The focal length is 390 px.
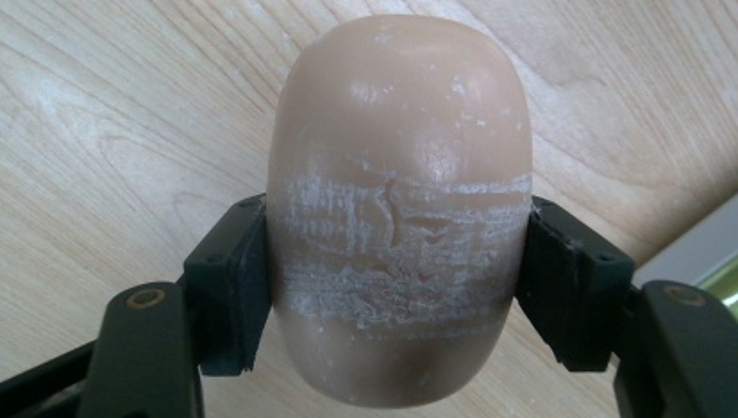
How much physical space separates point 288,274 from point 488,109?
0.05 meters

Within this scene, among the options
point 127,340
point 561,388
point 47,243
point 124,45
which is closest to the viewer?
point 127,340

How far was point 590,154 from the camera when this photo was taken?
0.451 feet

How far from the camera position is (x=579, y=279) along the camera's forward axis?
0.07 m

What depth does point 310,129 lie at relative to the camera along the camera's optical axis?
68mm

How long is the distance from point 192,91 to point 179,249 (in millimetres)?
57

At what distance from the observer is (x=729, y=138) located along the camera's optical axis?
0.450ft

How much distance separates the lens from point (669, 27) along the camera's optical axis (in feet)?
0.41

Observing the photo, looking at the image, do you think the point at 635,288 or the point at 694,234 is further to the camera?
the point at 694,234

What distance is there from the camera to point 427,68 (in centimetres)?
6.6

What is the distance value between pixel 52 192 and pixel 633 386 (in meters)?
0.17

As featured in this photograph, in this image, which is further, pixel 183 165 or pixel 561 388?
pixel 561 388

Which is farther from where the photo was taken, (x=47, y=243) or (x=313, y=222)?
(x=47, y=243)

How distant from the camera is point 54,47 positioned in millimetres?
121

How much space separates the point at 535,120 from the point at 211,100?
4.31 inches

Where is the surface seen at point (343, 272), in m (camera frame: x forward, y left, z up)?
(0.070, 0.004, -0.011)

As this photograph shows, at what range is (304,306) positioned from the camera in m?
0.07

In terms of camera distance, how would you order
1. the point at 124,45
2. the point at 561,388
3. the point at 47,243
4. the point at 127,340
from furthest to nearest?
the point at 561,388 → the point at 47,243 → the point at 124,45 → the point at 127,340

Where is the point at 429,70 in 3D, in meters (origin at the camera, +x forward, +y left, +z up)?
(0.066, -0.010, 0.023)

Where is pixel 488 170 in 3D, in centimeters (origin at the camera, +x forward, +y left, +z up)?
(6.8, -2.1, 0.7)

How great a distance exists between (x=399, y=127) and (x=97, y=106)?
0.12 m

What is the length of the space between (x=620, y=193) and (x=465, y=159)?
0.11 metres

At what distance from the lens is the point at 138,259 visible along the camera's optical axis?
145mm
